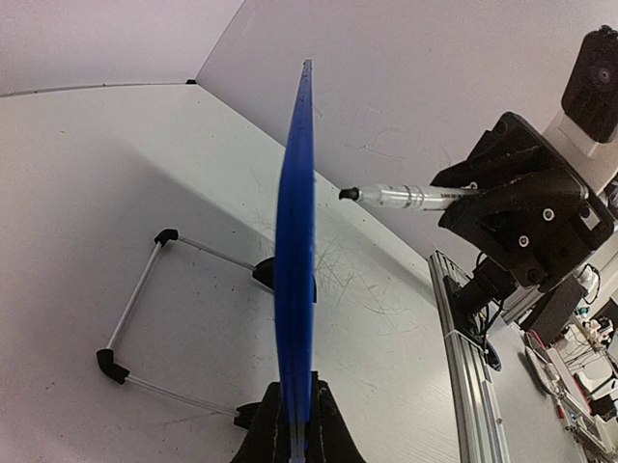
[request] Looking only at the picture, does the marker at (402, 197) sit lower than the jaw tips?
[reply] no
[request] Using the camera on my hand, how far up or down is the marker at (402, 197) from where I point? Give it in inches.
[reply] 1.8 up
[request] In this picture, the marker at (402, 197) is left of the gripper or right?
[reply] right
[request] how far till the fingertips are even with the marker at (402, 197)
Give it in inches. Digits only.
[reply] 1.9
